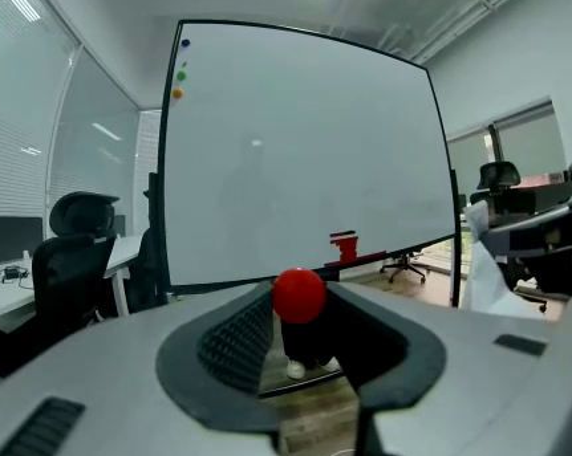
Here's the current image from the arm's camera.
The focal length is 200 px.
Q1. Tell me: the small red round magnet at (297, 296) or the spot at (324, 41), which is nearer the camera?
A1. It looks like the small red round magnet at (297, 296) is nearer.

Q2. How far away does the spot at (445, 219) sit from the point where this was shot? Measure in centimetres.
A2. Approximately 77.0 centimetres.

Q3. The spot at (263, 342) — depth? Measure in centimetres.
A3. The camera is 11.0 centimetres from the spot at (263, 342).

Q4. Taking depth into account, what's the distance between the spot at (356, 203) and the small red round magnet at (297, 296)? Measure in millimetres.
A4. Roughly 586 millimetres in a straight line.

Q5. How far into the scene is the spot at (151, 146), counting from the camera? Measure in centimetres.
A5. The depth is 215.9 centimetres.

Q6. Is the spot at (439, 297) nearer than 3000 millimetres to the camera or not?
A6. Yes

